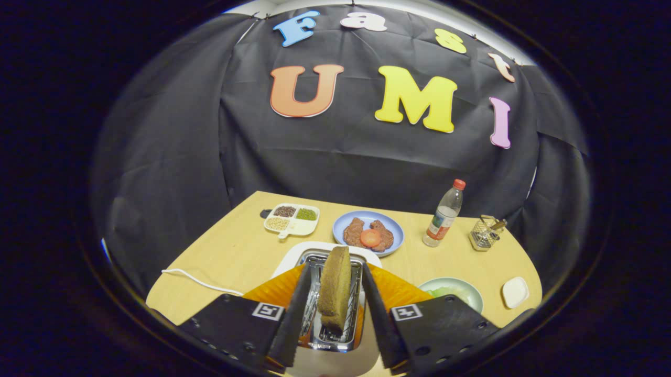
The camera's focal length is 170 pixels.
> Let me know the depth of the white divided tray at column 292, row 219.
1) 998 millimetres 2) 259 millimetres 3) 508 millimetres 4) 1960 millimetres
3
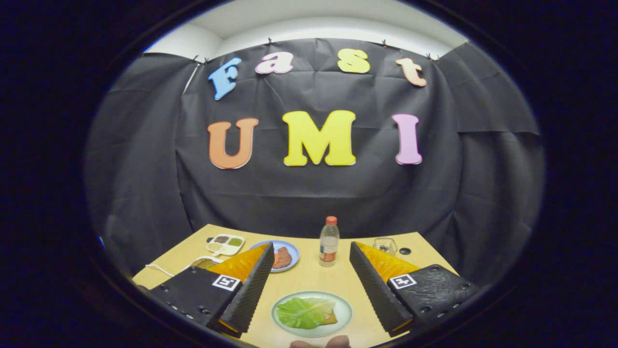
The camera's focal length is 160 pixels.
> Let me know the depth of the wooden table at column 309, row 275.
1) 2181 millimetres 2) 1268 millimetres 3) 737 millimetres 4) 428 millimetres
4
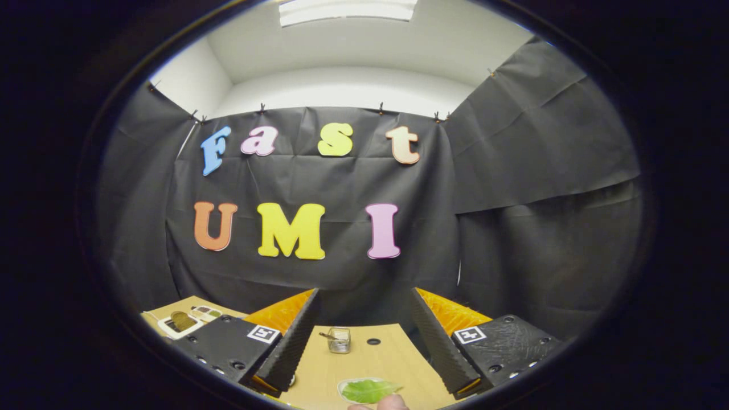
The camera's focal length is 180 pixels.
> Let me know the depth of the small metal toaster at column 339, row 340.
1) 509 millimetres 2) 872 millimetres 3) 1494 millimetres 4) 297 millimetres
1
